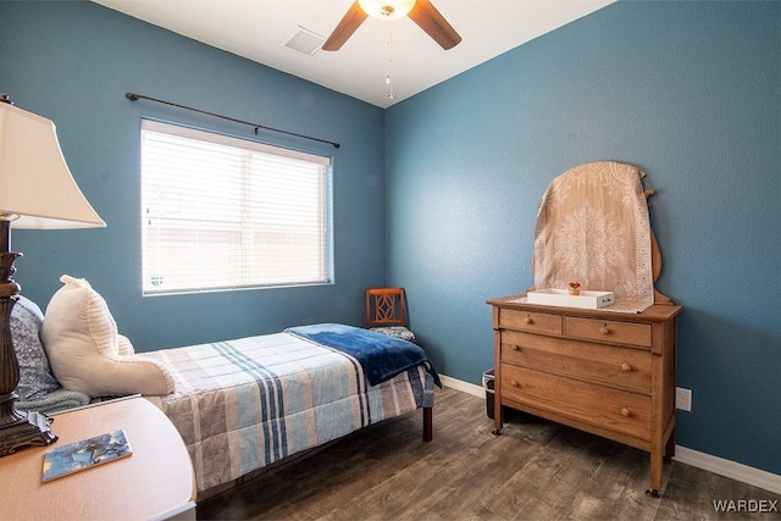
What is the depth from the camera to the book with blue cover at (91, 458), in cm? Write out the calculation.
Edge pixels: (41, 470), (129, 443)
Actual size parallel to the image plane ≈ 23.5 cm
Apparent size = sqrt((129 - 41)^2 + (470 - 443)^2) = 92 px
Focal length ≈ 360 px
Depth = focal length * actual size / apparent size = 360 * 23.5 / 92 = 92.0 cm
